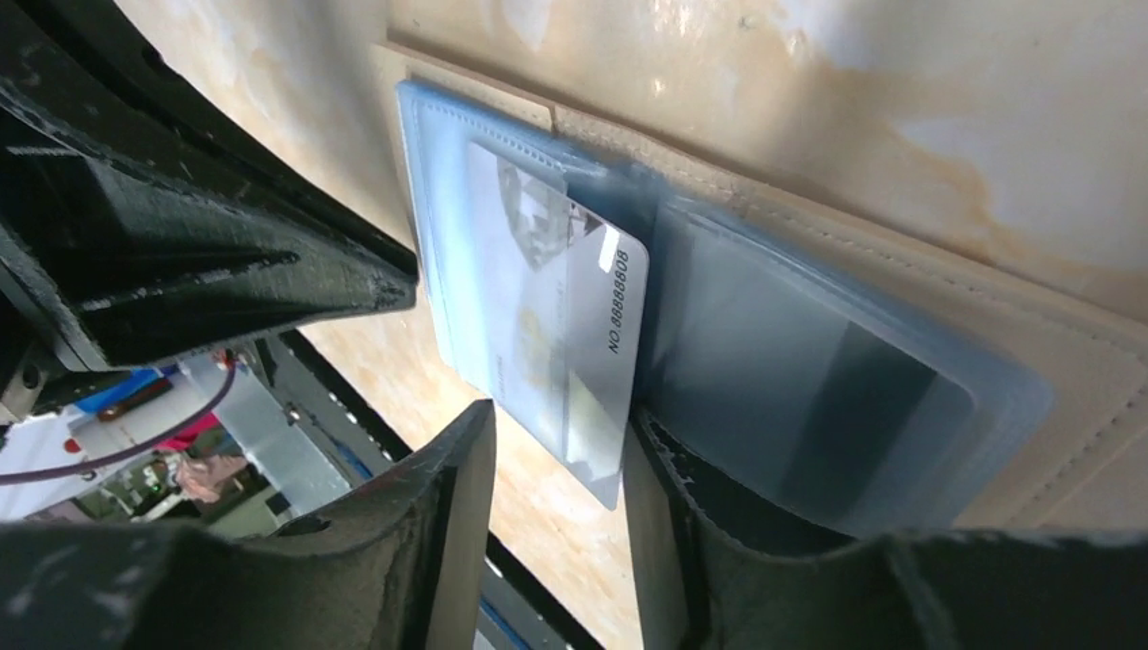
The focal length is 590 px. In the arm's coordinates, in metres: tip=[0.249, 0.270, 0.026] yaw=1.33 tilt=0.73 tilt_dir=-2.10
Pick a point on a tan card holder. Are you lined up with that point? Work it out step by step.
Tan card holder: pixel (1070, 484)
Where the gripper would land if lowered straight down: (573, 398)
Gap right in the picture ≈ 0.092 m
Gap up in the picture ≈ 0.037 m (measured parallel to the ground, though from here the point appears below the landing spot)
Picture right, in the arm's axes = (cos(yaw), sin(yaw)) = (cos(1.33), sin(1.33)) = (0.238, 0.971)
Picture up, in the arm's axes = (-sin(yaw), cos(yaw)) = (-0.971, 0.238)
Move = gap right × picture right + gap up × picture up = 0.092 × (0.238, 0.971) + 0.037 × (-0.971, 0.238) = (-0.014, 0.098) m
Goal = tip + move = (0.249, 0.270) + (-0.014, 0.098) = (0.235, 0.368) m
Length of the move = √((-0.014)² + 0.098²) = 0.099 m
Lined up (within 0.02 m)? 0.099 ≥ 0.02, so no
